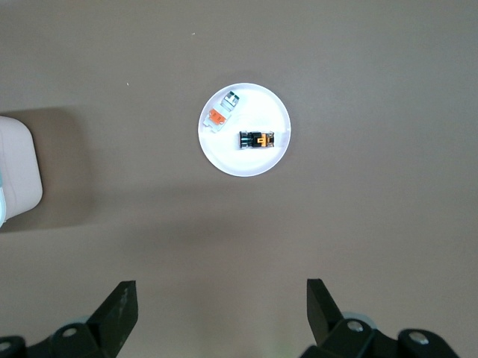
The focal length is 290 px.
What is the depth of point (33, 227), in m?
0.640
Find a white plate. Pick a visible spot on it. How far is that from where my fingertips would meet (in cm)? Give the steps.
Where the fingertips would meet: pixel (221, 285), depth ≈ 16.4 cm
White plate: pixel (259, 111), depth ≈ 58.5 cm
Ahead = object depth − fingertip depth = 58.5 − 16.4 = 42.1 cm
Right of the fingertips ≈ 4.9 cm
Down from the fingertips ≈ -19.9 cm
Total distance = √(ahead² + right² + down²) = √(42.1² + 4.9² + (-19.9)²) = 46.8 cm
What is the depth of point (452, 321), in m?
0.636
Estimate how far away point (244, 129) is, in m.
0.593
